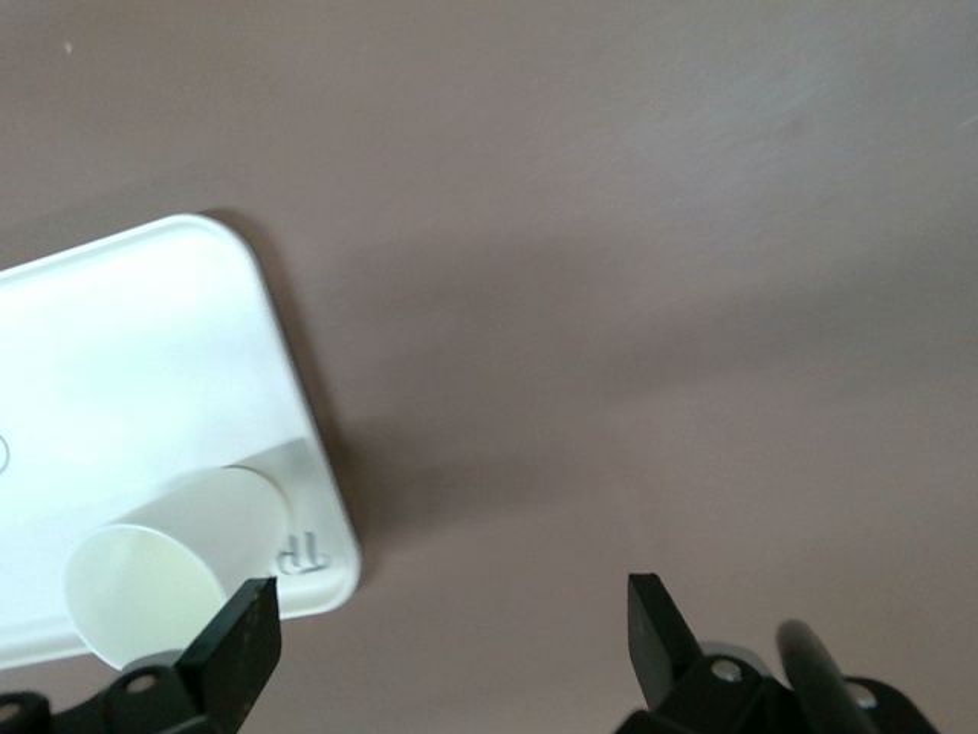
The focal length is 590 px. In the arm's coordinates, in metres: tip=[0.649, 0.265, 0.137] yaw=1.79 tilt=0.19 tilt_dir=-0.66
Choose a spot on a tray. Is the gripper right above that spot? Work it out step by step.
Tray: at (138, 369)
Where the gripper would land: (508, 425)
Gap right in the picture ≈ -0.193 m
Gap up in the picture ≈ 0.028 m
Picture right, in the arm's axes = (cos(yaw), sin(yaw)) = (cos(1.79), sin(1.79)) = (-0.217, 0.976)
Picture up, in the arm's axes = (-sin(yaw), cos(yaw)) = (-0.976, -0.217)
Move = gap right × picture right + gap up × picture up = -0.193 × (-0.217, 0.976) + 0.028 × (-0.976, -0.217) = (0.015, -0.194) m
Target = tip + move = (0.649, 0.265) + (0.015, -0.194) = (0.664, 0.071) m
Distance to move = √(0.015² + (-0.194)²) = 0.195 m
Lined up (within 0.02 m)? 0.195 ≥ 0.02, so no
